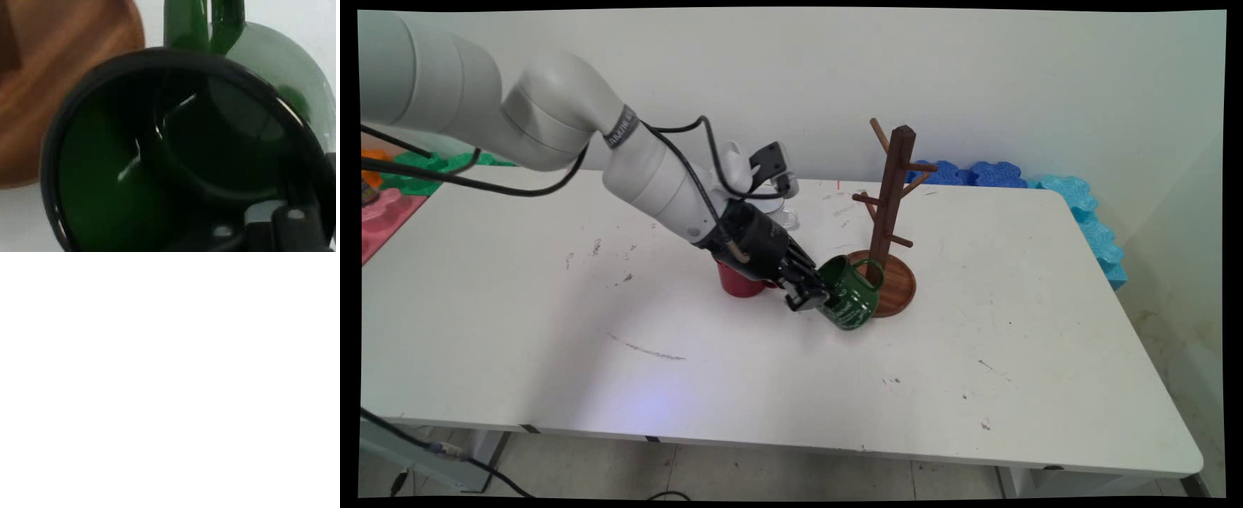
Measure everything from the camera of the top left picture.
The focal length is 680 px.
<question>Tell me the distance from the viewpoint to point <9, 241>.</question>
<answer>about 32.2 centimeters</answer>
<question>What's the z-distance of point <281, 23> from the camera?</question>
<answer>about 38.5 centimeters</answer>
<question>Compute the norm of the vector from point <9, 241> to the green mug at <184, 171>.</question>
<answer>about 12.0 centimeters</answer>
